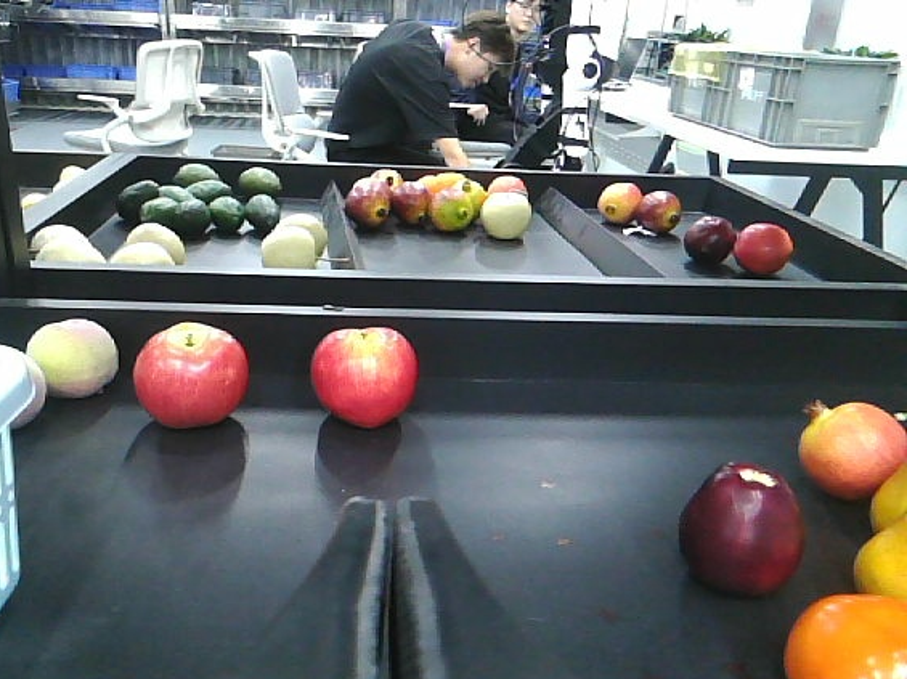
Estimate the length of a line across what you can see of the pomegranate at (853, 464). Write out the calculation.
Physical size ≈ 7.9 cm
Opposite edges: (853, 402), (853, 500)
Apparent size = 500 - 402 = 98 px
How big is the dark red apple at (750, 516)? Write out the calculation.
Physical size ≈ 8.4 cm
Opposite edges: (715, 587), (773, 472)
Apparent size = √((773 - 715)² + (587 - 472)²) = 129 px
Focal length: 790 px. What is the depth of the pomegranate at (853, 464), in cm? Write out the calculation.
Depth = focal length × physical size / apparent size = 790 × 7.9 / 98 = 63.7 cm
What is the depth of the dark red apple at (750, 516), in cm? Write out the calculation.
Depth = focal length × physical size / apparent size = 790 × 8.4 / 129 = 51.4 cm
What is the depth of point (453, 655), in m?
0.076
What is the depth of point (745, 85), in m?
2.179
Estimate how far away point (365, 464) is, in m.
0.683
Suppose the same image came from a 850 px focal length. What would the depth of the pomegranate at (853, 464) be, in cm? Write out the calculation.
Depth = focal length × physical size / apparent size = 850 × 7.9 / 98 = 68.5 cm
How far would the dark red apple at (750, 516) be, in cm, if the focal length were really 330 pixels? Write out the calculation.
Depth = focal length × physical size / apparent size = 330 × 8.4 / 129 = 21.5 cm
